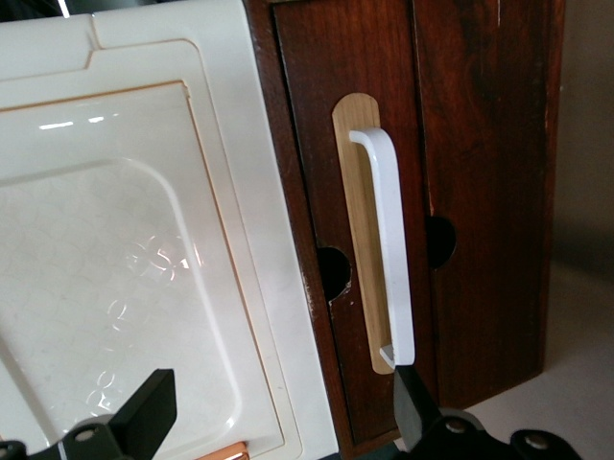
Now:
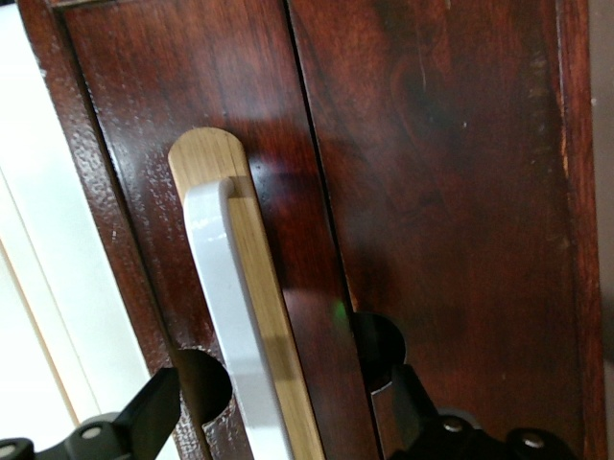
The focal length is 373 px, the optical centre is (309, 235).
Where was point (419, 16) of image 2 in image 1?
[483, 30]
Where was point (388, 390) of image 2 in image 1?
[444, 267]
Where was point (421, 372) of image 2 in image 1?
[462, 254]
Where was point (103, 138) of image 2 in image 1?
[289, 97]
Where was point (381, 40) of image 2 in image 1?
[461, 43]
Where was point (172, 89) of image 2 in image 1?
[338, 65]
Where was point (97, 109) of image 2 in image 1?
[287, 76]
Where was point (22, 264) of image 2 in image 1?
[220, 188]
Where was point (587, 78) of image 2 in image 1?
[560, 74]
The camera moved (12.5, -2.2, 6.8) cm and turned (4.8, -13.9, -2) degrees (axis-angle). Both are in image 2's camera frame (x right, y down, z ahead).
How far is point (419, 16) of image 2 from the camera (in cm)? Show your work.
In image 1: (483, 30)
Lens distortion: small
Corrected for the turn = (483, 30) rotated by (-4.8, 13.9, 2) degrees = (606, 49)
Parallax in x = 606 - 419 = 187 px
Pixels from centre = 606 - 309 = 297 px
Depth = (focal length × move right - pixels from centre × move ahead) / parallax = (373 × 12.5 - 297 × 6.8) / 187 = (4662.5 - 2019.6) / 187 = 2642.9 / 187 = 14.1 cm
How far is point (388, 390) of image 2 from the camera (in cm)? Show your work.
In image 1: (444, 267)
Lens distortion: small
Corrected for the turn = (444, 267) rotated by (-4.8, 13.9, 2) degrees = (559, 312)
Parallax in x = 559 - 388 = 171 px
Pixels from centre = 559 - 309 = 250 px
Depth = (focal length × move right - pixels from centre × move ahead) / parallax = (373 × 12.5 - 250 × 6.8) / 171 = (4662.5 - 1700) / 171 = 2962.5 / 171 = 17.3 cm
